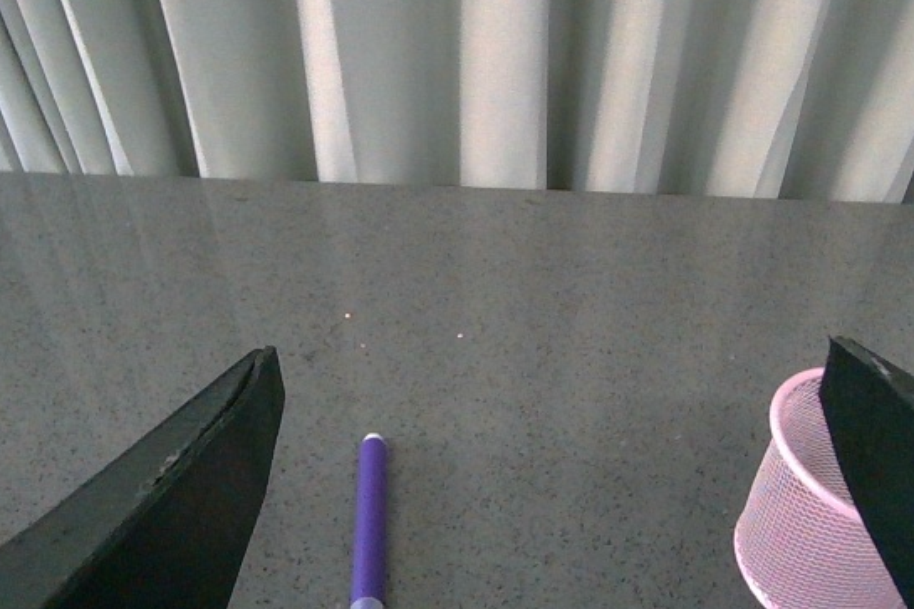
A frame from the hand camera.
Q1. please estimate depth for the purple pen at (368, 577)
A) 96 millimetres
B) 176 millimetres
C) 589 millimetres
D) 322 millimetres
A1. D

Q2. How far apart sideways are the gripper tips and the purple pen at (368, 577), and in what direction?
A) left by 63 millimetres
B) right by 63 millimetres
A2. A

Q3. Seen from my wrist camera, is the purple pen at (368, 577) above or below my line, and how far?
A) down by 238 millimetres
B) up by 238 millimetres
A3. A

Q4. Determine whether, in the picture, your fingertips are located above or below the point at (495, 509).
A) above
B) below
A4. A

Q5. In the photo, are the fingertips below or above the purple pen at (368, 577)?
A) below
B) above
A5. B

